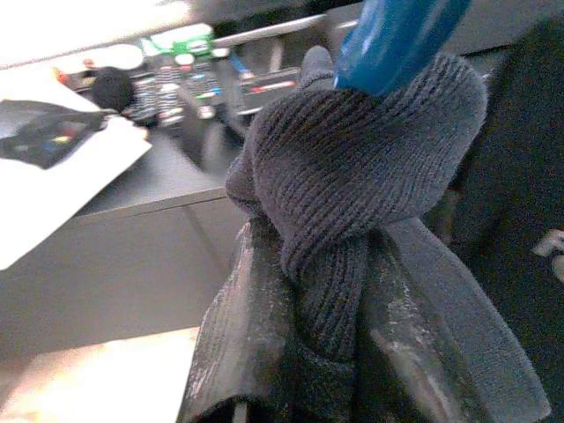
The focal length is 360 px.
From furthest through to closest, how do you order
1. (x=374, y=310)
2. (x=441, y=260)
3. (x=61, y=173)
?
(x=61, y=173)
(x=441, y=260)
(x=374, y=310)

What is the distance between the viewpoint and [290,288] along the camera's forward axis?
63 millimetres

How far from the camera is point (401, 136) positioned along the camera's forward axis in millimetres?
58

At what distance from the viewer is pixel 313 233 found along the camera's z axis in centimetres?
6.0

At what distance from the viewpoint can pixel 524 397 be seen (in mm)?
98

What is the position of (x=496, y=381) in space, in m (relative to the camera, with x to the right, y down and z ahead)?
(0.058, 0.047, 0.099)

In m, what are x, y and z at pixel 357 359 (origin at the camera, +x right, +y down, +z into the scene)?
(0.012, 0.025, 0.061)

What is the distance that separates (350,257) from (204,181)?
359mm

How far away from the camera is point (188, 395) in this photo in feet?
0.178

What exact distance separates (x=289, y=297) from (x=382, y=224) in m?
0.021

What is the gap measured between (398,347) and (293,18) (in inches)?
21.44

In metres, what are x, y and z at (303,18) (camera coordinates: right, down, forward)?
(0.025, -0.275, 0.507)

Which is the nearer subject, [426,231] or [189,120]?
[426,231]

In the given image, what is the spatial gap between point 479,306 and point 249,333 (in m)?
0.075

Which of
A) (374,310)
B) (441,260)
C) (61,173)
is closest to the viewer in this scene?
(374,310)

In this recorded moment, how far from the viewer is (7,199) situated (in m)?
0.394

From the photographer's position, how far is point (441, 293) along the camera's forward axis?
9.4 centimetres

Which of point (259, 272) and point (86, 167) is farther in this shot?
point (86, 167)

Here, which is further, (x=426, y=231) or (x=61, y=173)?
(x=61, y=173)

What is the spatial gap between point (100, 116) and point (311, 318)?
480 millimetres

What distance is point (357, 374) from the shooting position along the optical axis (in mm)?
60

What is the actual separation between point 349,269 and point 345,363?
16 millimetres

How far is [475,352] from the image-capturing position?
0.325 feet
